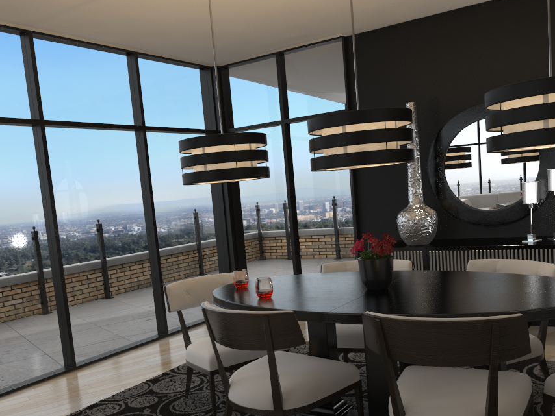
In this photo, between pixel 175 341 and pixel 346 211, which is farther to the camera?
pixel 346 211

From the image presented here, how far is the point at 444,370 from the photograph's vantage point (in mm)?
2591

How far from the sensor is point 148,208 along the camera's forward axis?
18.1 ft

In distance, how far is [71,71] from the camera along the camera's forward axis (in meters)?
4.90

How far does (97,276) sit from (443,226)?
3.13 metres

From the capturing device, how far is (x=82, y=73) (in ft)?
16.4

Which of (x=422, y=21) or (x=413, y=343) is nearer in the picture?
(x=413, y=343)

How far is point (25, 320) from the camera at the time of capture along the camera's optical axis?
171 inches

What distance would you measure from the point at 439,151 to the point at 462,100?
1.51 feet

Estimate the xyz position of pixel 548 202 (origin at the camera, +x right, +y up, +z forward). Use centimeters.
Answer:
(222, 4, 481)

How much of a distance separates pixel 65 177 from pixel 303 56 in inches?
104

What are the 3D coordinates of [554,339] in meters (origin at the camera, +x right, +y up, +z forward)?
(2.16, -1.02, 4.46)

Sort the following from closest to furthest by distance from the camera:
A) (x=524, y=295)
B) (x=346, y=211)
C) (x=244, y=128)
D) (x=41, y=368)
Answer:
(x=524, y=295), (x=41, y=368), (x=346, y=211), (x=244, y=128)

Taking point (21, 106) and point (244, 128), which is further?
point (244, 128)

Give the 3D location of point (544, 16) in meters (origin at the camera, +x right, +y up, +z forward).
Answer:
(2.10, 1.50, 4.77)

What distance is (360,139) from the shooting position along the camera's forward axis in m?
2.80

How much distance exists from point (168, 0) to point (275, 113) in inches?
83.6

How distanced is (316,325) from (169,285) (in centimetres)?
100

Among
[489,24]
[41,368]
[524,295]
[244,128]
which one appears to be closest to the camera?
[524,295]

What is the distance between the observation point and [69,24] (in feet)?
14.8

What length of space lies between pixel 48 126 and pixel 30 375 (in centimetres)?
199

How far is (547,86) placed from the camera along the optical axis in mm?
2337

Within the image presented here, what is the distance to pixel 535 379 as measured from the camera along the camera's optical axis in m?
3.57
